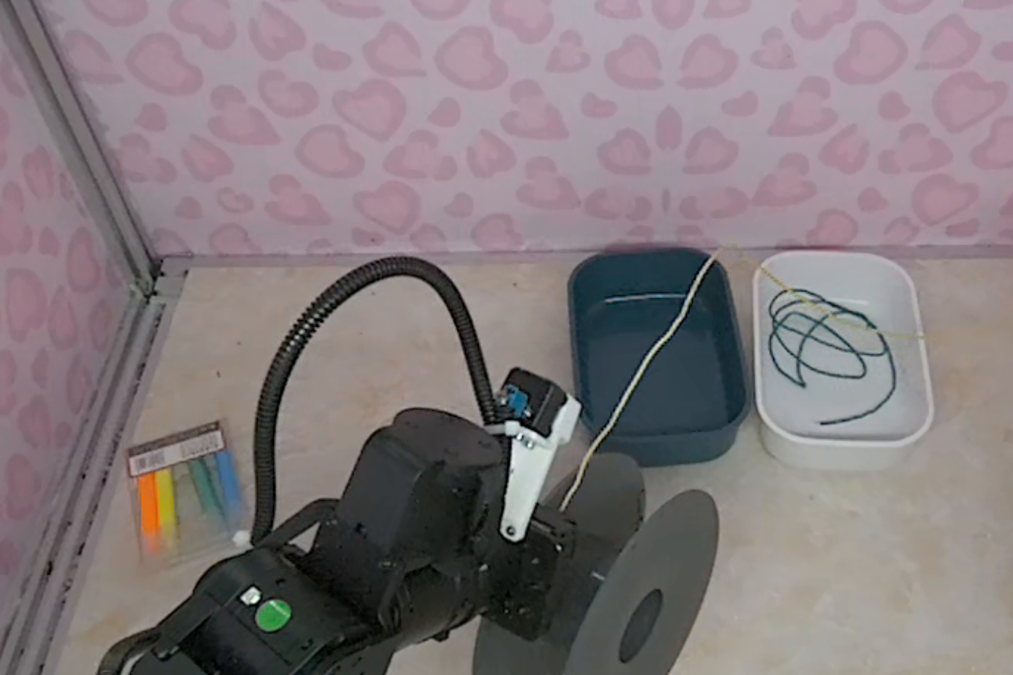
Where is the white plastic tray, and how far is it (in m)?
(842, 367), 1.120 m
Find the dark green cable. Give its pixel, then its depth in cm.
(886, 342), 115.0 cm
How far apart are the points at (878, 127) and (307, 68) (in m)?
0.578
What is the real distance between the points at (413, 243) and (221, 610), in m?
0.802
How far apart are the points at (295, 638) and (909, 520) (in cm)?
67.6
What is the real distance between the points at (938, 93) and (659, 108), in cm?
28.1
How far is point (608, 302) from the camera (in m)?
1.167
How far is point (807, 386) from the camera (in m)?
1.114
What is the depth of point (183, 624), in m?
0.490
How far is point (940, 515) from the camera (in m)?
1.025
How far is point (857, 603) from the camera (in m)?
0.968
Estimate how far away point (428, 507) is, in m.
0.534
